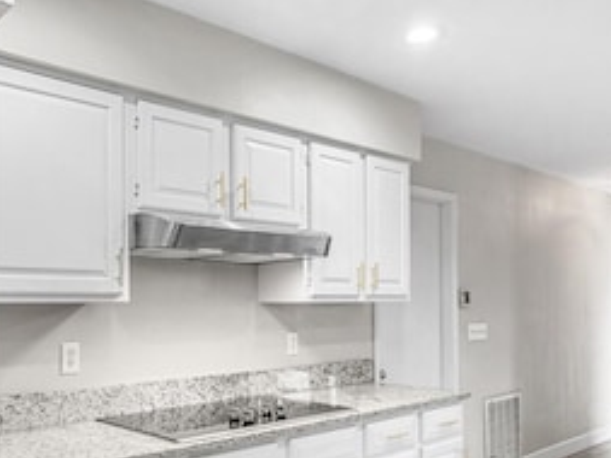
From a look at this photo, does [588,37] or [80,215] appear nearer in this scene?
[80,215]

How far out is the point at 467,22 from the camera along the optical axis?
115 inches

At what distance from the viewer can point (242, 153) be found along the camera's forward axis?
289 cm

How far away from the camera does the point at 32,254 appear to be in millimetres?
2124

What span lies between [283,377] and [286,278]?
0.54 metres

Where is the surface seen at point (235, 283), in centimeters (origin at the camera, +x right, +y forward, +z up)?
(-35, 322, -27)

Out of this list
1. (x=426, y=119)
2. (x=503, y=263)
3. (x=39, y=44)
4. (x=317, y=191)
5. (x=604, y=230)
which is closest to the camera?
(x=39, y=44)

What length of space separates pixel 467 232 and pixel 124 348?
9.88 feet

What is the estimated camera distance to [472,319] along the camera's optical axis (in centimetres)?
497

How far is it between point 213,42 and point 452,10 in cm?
94

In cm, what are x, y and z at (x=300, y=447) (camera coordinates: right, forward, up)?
(-3, 255, -86)

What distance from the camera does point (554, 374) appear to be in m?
5.92

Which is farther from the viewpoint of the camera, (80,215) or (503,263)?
(503,263)

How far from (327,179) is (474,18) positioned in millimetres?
931

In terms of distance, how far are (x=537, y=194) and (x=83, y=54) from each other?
453cm

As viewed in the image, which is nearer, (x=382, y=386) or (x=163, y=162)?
(x=163, y=162)

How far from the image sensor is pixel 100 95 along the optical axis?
7.82ft

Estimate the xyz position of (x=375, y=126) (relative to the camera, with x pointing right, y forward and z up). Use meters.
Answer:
(0.34, 3.58, 0.51)

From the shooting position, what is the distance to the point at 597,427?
6.53 m

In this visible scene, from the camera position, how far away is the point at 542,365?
18.9 feet

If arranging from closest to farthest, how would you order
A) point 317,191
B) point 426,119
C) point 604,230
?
point 317,191 < point 426,119 < point 604,230

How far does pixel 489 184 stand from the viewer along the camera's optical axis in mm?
5309

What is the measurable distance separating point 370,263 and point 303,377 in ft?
2.26
